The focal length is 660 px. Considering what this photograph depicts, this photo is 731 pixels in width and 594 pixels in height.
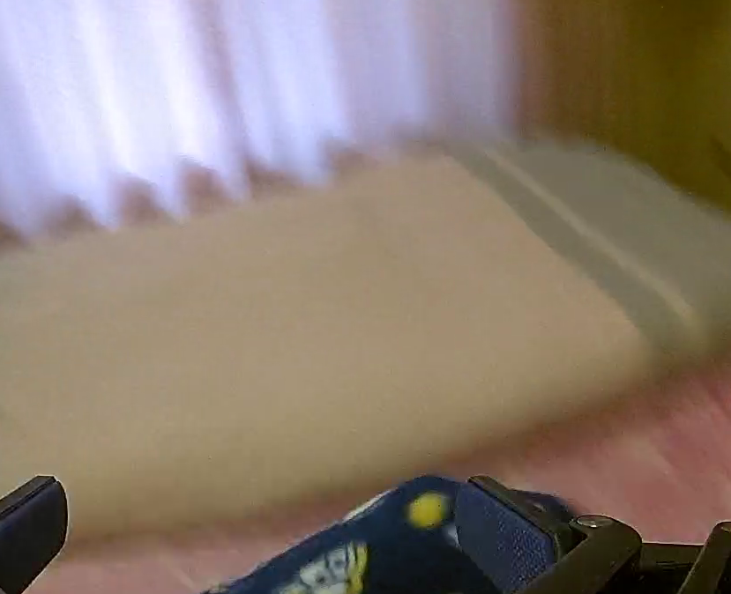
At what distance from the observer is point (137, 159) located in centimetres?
165.2

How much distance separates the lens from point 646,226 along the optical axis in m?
0.961

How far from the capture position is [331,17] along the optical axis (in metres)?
1.578

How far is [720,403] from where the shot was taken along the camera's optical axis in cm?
78.6

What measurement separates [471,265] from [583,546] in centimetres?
88.1

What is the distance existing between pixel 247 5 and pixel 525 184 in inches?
33.80

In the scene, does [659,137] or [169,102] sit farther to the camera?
[659,137]

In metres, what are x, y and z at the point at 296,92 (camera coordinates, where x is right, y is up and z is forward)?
(-0.168, 0.530, 1.656)

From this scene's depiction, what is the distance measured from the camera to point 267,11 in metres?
1.537

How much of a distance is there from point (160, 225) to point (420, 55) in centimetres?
84.9

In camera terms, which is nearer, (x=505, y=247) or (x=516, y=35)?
(x=505, y=247)

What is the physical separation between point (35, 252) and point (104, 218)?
45.9cm

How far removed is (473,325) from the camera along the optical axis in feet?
2.775

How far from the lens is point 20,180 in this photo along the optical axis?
1602mm

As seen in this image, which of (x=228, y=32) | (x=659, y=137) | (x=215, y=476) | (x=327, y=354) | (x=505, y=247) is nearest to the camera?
(x=215, y=476)

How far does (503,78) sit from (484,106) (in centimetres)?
9.4

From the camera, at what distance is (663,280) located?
2.762 ft

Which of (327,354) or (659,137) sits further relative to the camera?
(659,137)

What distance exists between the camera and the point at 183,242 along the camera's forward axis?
3.806 feet

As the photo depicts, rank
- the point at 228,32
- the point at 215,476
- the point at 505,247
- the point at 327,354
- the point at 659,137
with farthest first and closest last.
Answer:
the point at 659,137, the point at 228,32, the point at 505,247, the point at 327,354, the point at 215,476

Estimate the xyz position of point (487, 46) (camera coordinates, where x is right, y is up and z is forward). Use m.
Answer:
(0.343, 0.672, 1.682)

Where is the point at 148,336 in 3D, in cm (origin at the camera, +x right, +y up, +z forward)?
(-31.7, -5.7, 93.5)

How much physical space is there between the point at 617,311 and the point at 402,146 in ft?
3.563
